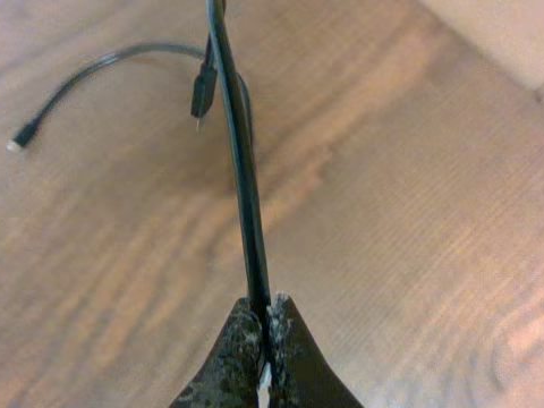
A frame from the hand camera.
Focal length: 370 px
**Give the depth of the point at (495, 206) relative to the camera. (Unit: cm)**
About 27.6 centimetres.

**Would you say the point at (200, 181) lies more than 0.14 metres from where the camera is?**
Yes.

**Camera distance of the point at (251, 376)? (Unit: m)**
About 0.061 metres.

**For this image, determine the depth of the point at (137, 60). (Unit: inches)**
About 12.5 inches.

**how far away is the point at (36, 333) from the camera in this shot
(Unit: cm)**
About 25.4 centimetres.

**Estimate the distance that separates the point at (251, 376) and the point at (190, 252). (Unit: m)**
About 0.216 metres.

